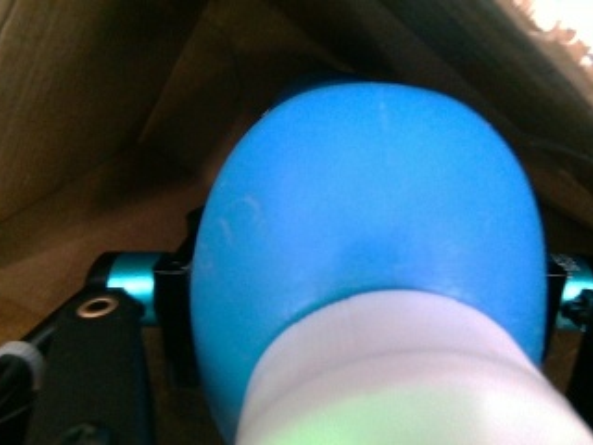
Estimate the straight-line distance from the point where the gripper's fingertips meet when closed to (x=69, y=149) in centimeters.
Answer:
8.4

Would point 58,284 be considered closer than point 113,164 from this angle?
Yes

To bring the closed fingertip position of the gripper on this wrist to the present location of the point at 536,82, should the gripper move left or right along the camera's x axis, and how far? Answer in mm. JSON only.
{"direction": "right", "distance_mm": 21}

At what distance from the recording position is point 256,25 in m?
0.19

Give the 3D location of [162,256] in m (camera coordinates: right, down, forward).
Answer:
(-0.029, 0.007, 0.087)

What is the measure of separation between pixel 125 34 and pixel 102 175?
6.0 centimetres

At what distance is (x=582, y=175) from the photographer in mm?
77

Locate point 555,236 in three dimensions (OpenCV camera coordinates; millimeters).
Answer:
(90, 5, 136)

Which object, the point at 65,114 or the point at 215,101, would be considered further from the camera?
the point at 215,101

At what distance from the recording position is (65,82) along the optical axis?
0.306ft

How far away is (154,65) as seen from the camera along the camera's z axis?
0.16 meters

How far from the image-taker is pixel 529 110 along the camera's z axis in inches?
2.61

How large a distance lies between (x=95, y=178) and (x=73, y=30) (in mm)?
75

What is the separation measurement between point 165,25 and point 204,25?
0.05 m

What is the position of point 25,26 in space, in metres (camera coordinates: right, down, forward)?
(-0.045, -0.032, 0.067)

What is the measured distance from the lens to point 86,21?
0.285ft

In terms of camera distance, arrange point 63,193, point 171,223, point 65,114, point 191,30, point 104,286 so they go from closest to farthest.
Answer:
point 104,286 < point 65,114 < point 63,193 < point 171,223 < point 191,30

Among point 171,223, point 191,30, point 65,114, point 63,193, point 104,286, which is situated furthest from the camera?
point 191,30

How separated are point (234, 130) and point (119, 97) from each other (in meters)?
0.07

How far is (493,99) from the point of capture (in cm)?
6.3

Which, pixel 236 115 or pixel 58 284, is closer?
pixel 58 284

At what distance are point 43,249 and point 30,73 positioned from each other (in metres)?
0.05

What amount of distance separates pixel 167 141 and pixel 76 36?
0.12 meters

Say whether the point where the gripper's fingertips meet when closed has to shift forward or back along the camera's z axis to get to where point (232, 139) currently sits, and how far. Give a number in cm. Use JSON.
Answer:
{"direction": "forward", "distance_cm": 9.7}

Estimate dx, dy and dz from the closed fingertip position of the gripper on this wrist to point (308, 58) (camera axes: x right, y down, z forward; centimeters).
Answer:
(-0.6, -8.6, 7.8)

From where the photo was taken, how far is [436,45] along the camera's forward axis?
0.07m

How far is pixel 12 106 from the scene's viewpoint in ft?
0.25
